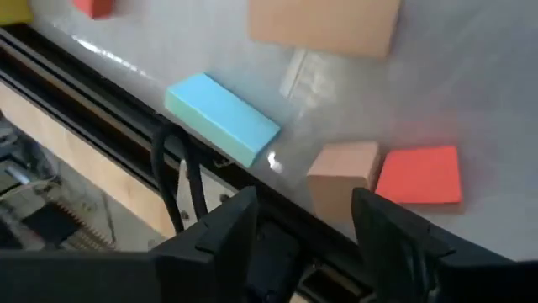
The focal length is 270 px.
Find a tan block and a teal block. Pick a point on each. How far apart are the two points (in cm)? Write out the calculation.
Tan block: pixel (342, 171), depth ≈ 12.5 cm
Teal block: pixel (200, 102), depth ≈ 14.5 cm
Offset across the image ≈ 7.9 cm
Depth offset = 14.5 - 12.5 = 2.0 cm
Straight-line distance = √(offset across the image² + depth offset²) = √(7.9² + 2.0²) = 8.1 cm
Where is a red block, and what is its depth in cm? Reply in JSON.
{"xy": [419, 178], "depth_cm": 11.5}
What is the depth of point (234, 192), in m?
0.180
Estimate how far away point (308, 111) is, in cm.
14.5
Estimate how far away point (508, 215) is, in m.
0.126
